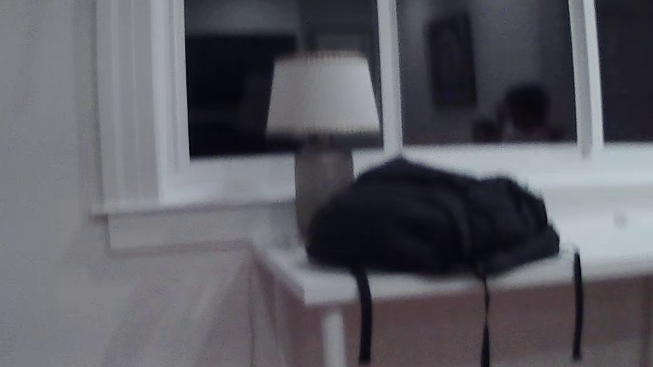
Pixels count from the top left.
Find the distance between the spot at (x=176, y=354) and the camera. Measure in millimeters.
Approximately 1666 mm.

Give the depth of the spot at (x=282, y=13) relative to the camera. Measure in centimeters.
I'd say 169.2 cm.

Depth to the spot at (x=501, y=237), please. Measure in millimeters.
Roughly 1048 mm from the viewpoint.

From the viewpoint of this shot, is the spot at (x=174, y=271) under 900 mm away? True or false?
False.

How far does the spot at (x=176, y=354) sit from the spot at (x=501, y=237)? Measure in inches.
approx 33.7 in

